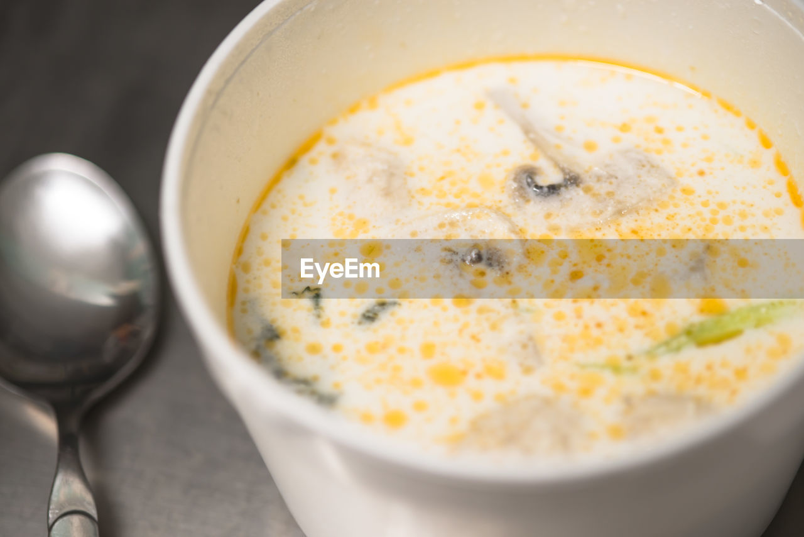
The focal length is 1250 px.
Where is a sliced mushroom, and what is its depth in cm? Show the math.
Location: (580, 175)
Edge pixels: (488, 96), (649, 200)
Apparent size = √((649 − 488)² + (200 − 96)²) = 192 px
Physical size ≈ 3.9 cm
Depth = focal length × physical size ÷ apparent size = 1250 × 3.9 ÷ 192 = 25.4 cm
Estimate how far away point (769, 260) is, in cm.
24.1
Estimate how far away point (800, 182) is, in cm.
25.3
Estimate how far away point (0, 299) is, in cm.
28.1
